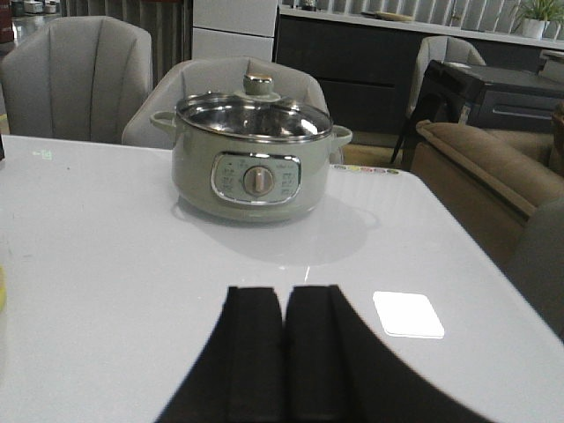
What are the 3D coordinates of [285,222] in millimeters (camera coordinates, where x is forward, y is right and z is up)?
(660, 9, -32)

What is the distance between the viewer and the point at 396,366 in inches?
3.26

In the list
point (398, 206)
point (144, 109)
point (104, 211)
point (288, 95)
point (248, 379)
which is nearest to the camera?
point (248, 379)

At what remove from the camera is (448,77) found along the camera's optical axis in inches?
79.13

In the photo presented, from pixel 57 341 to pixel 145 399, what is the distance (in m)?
0.11

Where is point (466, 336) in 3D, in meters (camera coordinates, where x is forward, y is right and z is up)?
(0.478, 0.205, -0.147)

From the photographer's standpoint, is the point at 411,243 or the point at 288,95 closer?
the point at 411,243

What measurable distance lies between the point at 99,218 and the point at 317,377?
580 mm

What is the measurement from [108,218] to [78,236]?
0.05 m

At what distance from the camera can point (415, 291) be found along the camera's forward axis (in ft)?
1.78

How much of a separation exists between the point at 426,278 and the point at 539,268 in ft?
1.20

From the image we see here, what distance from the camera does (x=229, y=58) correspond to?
1014mm

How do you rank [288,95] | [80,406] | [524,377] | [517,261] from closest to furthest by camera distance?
1. [80,406]
2. [524,377]
3. [517,261]
4. [288,95]

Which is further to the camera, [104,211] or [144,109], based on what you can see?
[144,109]

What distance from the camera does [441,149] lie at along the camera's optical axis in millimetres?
1560

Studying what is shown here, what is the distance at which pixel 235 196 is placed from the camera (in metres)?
0.58

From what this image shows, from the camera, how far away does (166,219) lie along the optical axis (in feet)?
2.04

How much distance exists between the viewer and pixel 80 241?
554 millimetres

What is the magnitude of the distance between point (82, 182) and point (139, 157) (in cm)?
14.2

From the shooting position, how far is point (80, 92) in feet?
4.63

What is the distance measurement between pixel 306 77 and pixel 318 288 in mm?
957

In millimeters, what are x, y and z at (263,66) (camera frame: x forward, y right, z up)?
(1007, -38, 312)
